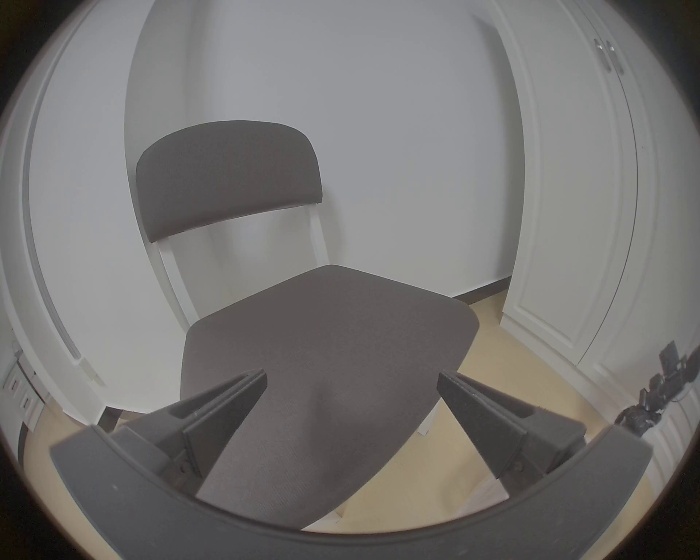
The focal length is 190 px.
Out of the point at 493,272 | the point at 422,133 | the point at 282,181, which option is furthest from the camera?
the point at 493,272

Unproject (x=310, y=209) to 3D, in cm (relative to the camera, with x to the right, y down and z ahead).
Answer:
(-9.7, -17.8, 44.6)

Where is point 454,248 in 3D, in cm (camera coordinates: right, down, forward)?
(45.4, -13.8, 74.9)

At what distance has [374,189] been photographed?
57.9 centimetres

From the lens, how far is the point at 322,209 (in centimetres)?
56.5

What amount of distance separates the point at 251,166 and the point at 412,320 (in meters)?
0.402

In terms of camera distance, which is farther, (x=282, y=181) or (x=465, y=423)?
(x=282, y=181)

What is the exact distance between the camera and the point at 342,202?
22.53 inches

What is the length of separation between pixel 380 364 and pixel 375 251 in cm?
51.6

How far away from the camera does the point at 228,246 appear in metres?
0.521

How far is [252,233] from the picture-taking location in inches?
20.82

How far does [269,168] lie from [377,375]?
41.4 cm

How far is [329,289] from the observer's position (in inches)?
13.86

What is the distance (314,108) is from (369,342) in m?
0.634

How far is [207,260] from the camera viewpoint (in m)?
0.512

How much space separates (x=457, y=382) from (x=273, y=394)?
17.1 centimetres

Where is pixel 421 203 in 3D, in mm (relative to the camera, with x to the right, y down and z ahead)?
(261, -280, 635)

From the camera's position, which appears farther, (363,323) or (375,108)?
(375,108)

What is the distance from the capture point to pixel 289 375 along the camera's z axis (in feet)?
0.612

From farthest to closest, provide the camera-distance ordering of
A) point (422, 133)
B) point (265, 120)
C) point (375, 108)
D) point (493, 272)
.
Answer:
point (493, 272) → point (422, 133) → point (375, 108) → point (265, 120)

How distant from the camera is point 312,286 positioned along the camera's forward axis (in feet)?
1.214

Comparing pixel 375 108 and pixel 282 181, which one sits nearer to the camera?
pixel 282 181

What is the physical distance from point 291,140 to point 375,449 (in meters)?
0.528
